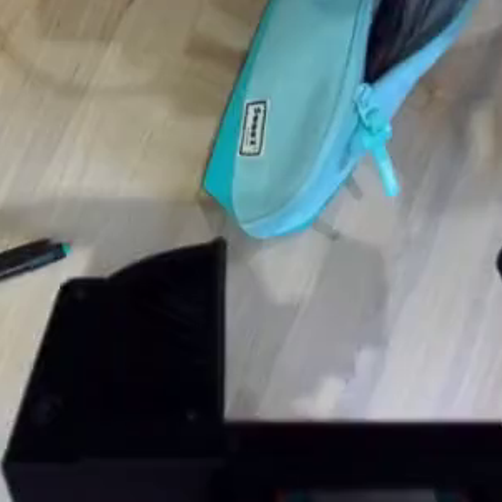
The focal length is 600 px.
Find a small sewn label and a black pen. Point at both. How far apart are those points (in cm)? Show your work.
Small sewn label: at (253, 128), depth ≈ 35.5 cm
Black pen: at (27, 258), depth ≈ 36.3 cm
Difference in the image plane ≈ 15.5 cm
Depth difference = 36.3 - 35.5 = 0.8 cm
Total distance = sqrt(difference in the image plane^2 + depth difference^2) = sqrt(15.5^2 + 0.8^2) = 15.5 cm
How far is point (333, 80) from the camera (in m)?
0.322
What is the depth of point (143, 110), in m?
0.391
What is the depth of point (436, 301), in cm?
40.6
